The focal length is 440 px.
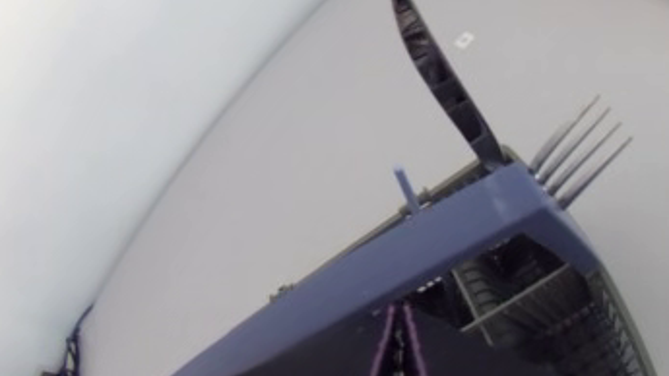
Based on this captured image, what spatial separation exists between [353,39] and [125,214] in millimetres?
450

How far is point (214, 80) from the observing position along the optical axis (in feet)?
2.030

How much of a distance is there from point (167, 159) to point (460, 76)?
461mm

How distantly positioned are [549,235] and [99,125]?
24.15 inches

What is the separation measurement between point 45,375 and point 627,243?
942mm

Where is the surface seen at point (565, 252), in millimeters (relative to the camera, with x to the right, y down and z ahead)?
(77, 21, 132)

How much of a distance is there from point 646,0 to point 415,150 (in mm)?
269

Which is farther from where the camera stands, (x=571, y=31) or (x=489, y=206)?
(x=571, y=31)

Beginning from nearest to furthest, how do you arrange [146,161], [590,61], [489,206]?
1. [489,206]
2. [590,61]
3. [146,161]

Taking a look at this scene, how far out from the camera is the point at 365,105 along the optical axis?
46.4cm

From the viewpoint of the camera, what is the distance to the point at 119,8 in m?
0.492

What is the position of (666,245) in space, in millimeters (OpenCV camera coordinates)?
(223, 36, 235)

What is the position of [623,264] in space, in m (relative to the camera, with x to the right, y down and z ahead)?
(0.196, 0.050, 0.250)

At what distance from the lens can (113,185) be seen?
629 millimetres

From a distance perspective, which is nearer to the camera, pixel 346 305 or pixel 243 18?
pixel 346 305

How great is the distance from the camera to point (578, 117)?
0.307m

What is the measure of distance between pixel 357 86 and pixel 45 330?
2.427 feet

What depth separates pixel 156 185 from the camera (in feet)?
2.190

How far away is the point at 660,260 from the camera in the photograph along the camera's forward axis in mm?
234

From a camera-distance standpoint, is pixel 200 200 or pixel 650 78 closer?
pixel 650 78

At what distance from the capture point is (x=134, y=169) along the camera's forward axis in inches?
24.97

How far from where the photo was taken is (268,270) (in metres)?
0.453

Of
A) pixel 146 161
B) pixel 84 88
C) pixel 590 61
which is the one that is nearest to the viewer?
pixel 590 61
